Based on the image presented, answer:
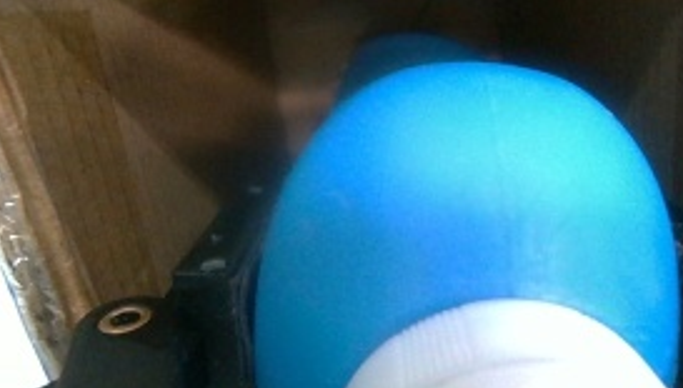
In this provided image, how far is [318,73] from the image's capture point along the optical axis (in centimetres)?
21.9

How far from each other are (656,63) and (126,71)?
3.71 inches

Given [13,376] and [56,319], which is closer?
[56,319]

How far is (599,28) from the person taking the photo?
0.377ft

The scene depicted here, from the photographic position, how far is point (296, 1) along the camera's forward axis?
0.212m

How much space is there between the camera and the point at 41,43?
74mm

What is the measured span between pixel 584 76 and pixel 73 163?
0.366 ft

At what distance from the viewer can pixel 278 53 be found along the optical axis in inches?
8.56

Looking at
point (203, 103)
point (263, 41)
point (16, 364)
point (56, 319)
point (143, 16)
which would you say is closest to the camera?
point (56, 319)

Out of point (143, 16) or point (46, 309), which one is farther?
point (143, 16)

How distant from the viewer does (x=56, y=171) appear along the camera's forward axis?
0.241ft

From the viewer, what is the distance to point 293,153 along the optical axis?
22.8 cm

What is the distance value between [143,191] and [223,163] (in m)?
0.048

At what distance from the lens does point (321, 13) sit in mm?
212

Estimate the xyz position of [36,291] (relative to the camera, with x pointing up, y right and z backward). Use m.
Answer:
(-0.012, -0.038, -0.071)

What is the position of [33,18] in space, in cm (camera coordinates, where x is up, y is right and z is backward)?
(2.3, -4.0, -7.3)
